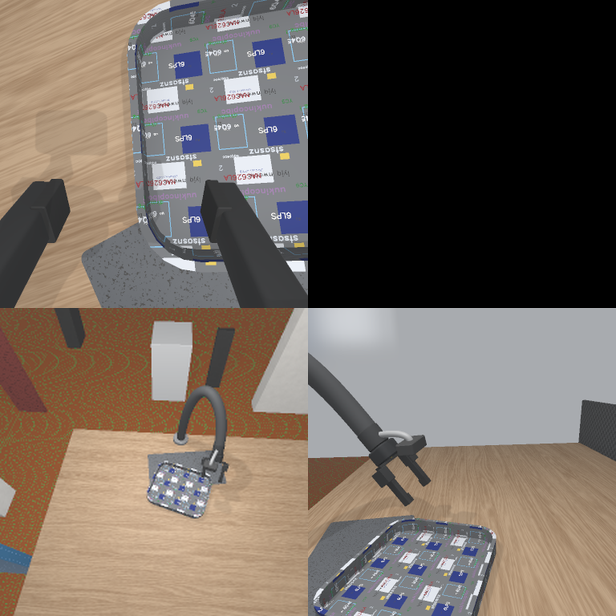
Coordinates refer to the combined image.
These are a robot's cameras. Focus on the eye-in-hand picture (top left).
> Of the tray @ (247, 125) and pixel (19, 2), which lies nearer to the camera? Answer in JSON.
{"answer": "tray @ (247, 125)"}
> From pixel (21, 188), how far is the tray @ (247, 125)? Use inches. Answer in JSON.
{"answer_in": 10.3}
> the camera and pixel (117, 123) more than 4 inches apart? Answer in JSON.
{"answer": true}
> If you stretched a string from pixel (117, 123) straight to pixel (176, 277), how long would it be? Use inches. Answer in JSON.
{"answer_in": 6.7}
> Which is farther from the spot the photo was taken from, pixel (153, 283) or pixel (4, 167)? Answer in JSON.
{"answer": "pixel (4, 167)"}
> Under 3 inches from the camera, pixel (176, 277)? Answer in JSON.
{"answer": false}
> depth from camera for pixel (21, 188)
Use inches. Answer in JSON.
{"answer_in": 9.1}
